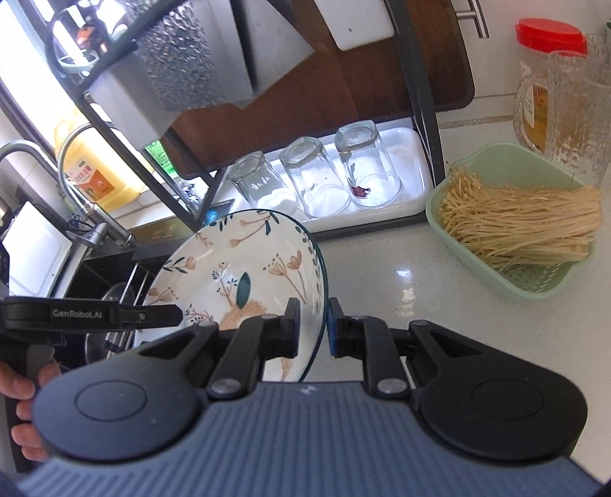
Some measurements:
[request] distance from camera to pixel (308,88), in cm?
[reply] 27.4
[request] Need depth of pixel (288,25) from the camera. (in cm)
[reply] 17.0
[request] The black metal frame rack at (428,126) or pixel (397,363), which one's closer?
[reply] pixel (397,363)
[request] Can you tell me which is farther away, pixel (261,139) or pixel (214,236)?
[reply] pixel (261,139)
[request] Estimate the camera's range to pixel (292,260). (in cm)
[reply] 18.2
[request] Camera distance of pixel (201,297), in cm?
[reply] 20.9
